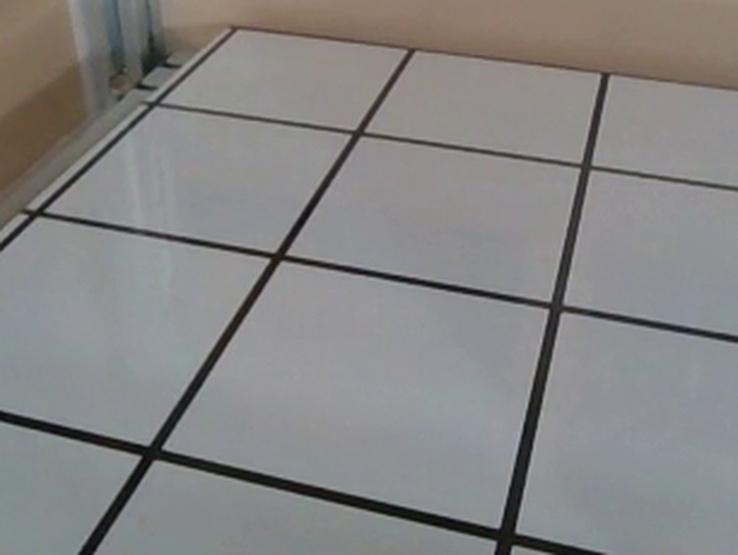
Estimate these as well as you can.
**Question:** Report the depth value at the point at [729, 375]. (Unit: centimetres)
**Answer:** 29.5 centimetres

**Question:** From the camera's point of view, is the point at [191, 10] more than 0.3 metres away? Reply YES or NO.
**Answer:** YES

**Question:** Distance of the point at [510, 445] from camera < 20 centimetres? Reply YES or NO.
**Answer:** NO

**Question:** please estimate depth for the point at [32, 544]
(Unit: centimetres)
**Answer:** 24.0 centimetres

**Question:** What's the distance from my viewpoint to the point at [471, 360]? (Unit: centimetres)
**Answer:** 30.0 centimetres

